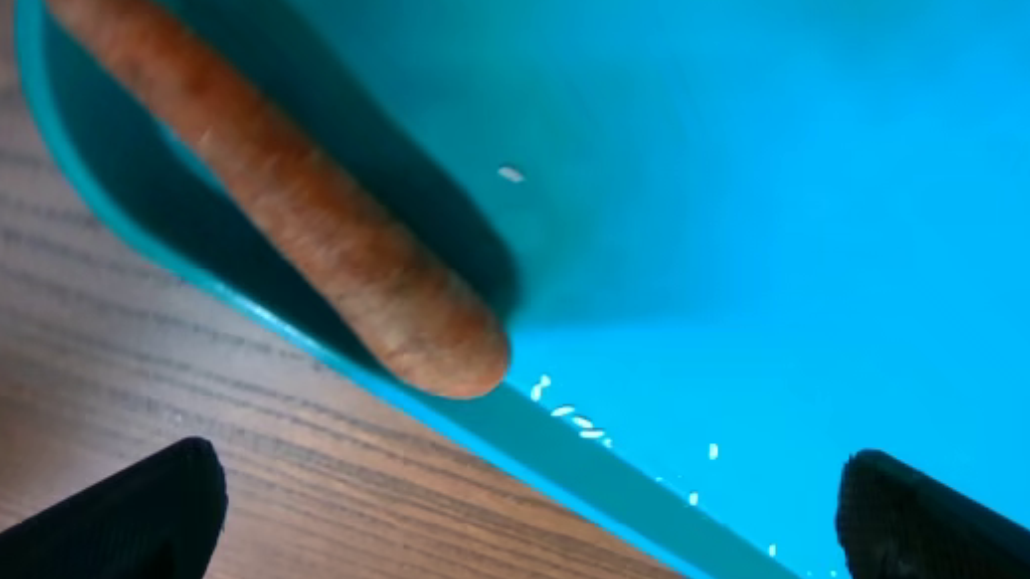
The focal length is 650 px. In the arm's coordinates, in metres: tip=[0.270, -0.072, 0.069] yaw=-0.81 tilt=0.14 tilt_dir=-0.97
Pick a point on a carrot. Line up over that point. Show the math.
Carrot: at (422, 323)
Spot straight below the gripper: (487, 239)
Gap right in the image ≈ -0.016 m
Gap up in the image ≈ -0.007 m
Image right, in the arm's axes = (cos(yaw), sin(yaw)) = (cos(-0.81), sin(-0.81)) = (0.689, -0.724)
Image up, in the arm's axes = (-sin(yaw), cos(yaw)) = (0.724, 0.689)
Move = gap right * image right + gap up * image up = -0.016 * (0.689, -0.724) + (-0.007) * (0.724, 0.689) = (-0.016, 0.007) m
Target = tip + move = (0.270, -0.072) + (-0.016, 0.007) = (0.254, -0.065) m
Distance to move = sqrt((-0.016)^2 + 0.007^2) = 0.017 m
Lined up before the move (within 0.02 m)? 0.017 < 0.02, so yes
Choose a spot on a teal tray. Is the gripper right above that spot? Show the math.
Teal tray: at (758, 116)
Spot straight below the gripper: (487, 239)
Gap right in the image ≈ 0.066 m
Gap up in the image ≈ 0.030 m
Image right, in the arm's axes = (cos(yaw), sin(yaw)) = (cos(-0.81), sin(-0.81)) = (0.689, -0.724)
Image up, in the arm's axes = (-sin(yaw), cos(yaw)) = (0.724, 0.689)
Move = gap right * image right + gap up * image up = 0.066 * (0.689, -0.724) + 0.030 * (0.724, 0.689) = (0.067, -0.027) m
Target = tip + move = (0.270, -0.072) + (0.067, -0.027) = (0.337, -0.099) m
Distance to move = sqrt(0.067^2 + (-0.027)^2) = 0.072 m
Lined up (within 0.02 m)? 0.072 >= 0.02, so no
